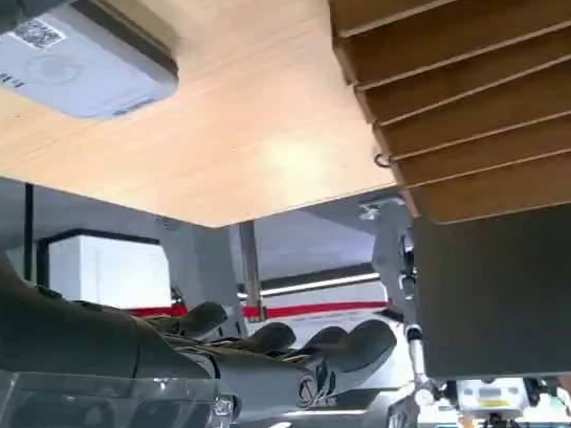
I'd like the distance from the camera to pixel (180, 198).
About 62.5 cm.
At what distance from the camera does pixel (140, 98) appear?
Approximately 30.7 cm.
Measure how far pixel (378, 397) and pixel (569, 300) are from each other.
Roughly 686.3 cm in a straight line.
which is deeper pixel (167, 51) or pixel (106, 248)
My answer is pixel (106, 248).
What depth does the camera see pixel (569, 300) at?
31.6 cm from the camera.
distance pixel (506, 5) and pixel (180, 198)
Roughly 50.2 cm.
I need to know which of pixel (506, 5) and pixel (378, 397) is farther from the camera.
It's pixel (378, 397).
